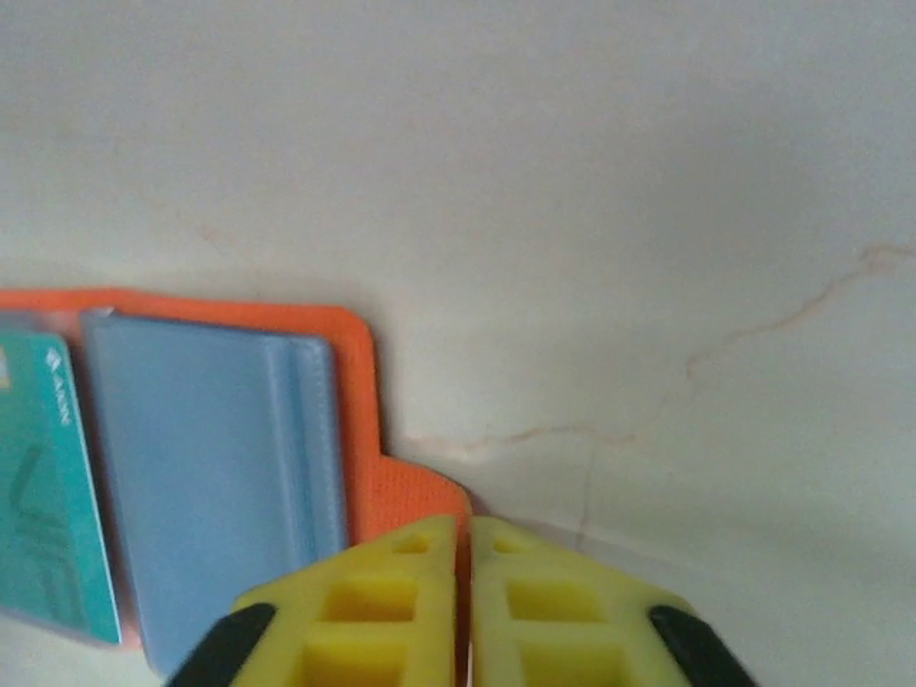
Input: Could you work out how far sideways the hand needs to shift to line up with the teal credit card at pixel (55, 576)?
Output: For the fingers to line up with the teal credit card at pixel (55, 576), the hand should shift 11.0 centimeters left.
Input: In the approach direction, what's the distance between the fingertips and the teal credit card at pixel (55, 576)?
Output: Along the tool axis, the teal credit card at pixel (55, 576) sits beyond the tool tip by 3.6 centimeters.
